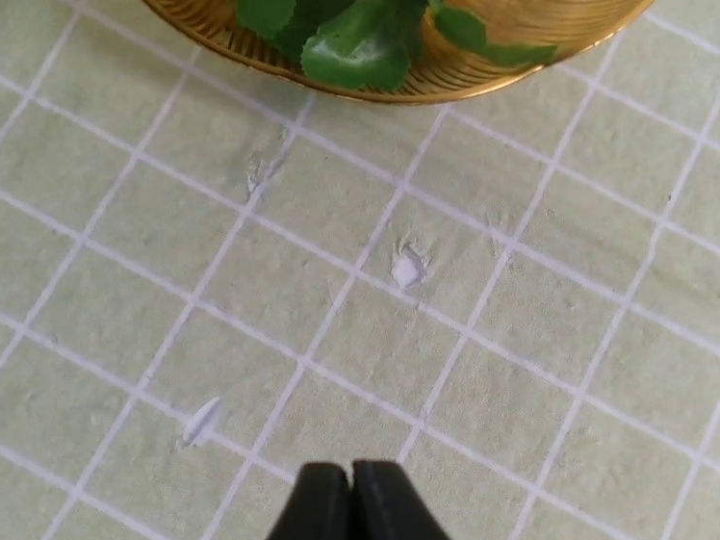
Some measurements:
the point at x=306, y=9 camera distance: 33 cm
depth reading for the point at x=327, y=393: 32 cm
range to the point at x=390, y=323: 33 cm
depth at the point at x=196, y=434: 31 cm
